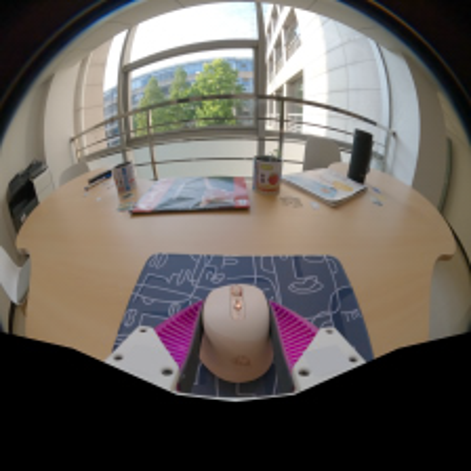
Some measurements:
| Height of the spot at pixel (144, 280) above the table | 0 mm. |
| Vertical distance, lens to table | 197 mm. |
